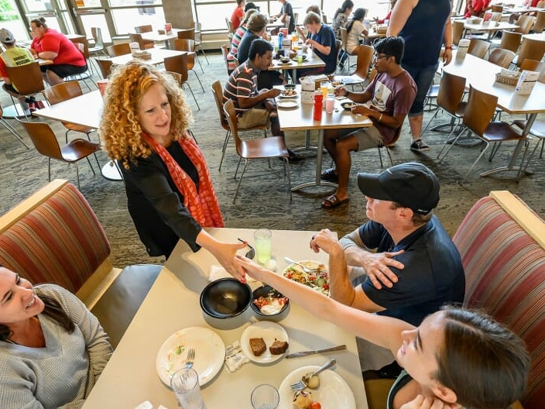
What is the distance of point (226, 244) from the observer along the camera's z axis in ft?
4.71

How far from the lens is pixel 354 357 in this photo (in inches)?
43.7

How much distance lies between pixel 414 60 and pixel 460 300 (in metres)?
3.19

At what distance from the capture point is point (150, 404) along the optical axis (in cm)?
100

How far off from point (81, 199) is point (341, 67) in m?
6.78

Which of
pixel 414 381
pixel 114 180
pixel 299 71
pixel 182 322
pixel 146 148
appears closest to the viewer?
pixel 414 381

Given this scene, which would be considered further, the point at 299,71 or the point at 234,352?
the point at 299,71

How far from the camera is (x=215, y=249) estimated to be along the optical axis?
1439mm

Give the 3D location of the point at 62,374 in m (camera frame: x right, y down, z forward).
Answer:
(-0.75, 0.61, 1.22)

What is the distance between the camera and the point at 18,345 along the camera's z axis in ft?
3.79

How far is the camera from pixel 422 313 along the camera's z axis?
124 cm

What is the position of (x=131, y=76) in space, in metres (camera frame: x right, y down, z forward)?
(-0.63, -0.58, 1.55)

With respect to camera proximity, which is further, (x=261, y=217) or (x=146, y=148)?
(x=261, y=217)

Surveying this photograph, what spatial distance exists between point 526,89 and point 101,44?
8.32 meters

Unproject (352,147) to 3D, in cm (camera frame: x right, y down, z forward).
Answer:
(81, -56, 326)

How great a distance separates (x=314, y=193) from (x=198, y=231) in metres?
2.17

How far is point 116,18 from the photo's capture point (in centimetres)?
913

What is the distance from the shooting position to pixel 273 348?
114 cm

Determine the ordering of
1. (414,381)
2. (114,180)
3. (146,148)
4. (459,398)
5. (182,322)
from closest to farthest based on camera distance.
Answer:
1. (459,398)
2. (414,381)
3. (182,322)
4. (146,148)
5. (114,180)

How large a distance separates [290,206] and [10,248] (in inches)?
90.5

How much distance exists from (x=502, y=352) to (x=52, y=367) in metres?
1.41

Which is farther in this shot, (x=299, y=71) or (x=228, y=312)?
(x=299, y=71)

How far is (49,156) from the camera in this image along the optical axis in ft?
10.8
